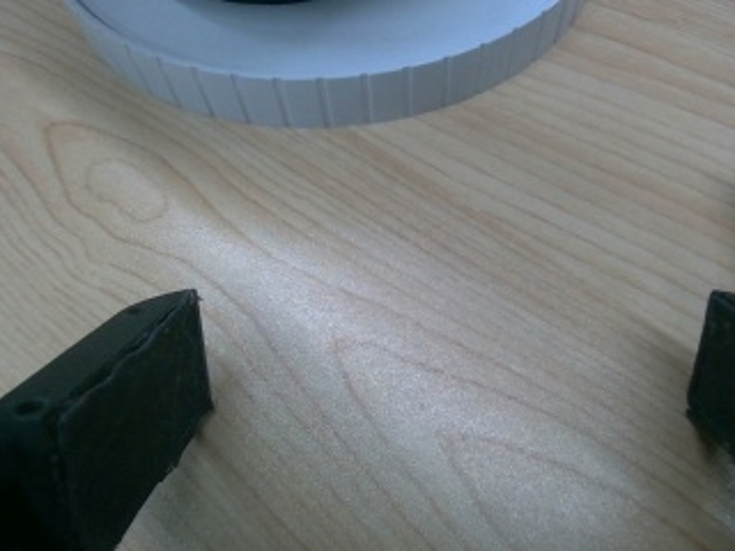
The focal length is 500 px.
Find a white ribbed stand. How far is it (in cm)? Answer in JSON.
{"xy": [320, 63], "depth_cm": 11.8}
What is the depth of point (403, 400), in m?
0.095
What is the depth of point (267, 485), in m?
0.089
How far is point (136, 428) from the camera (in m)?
0.064
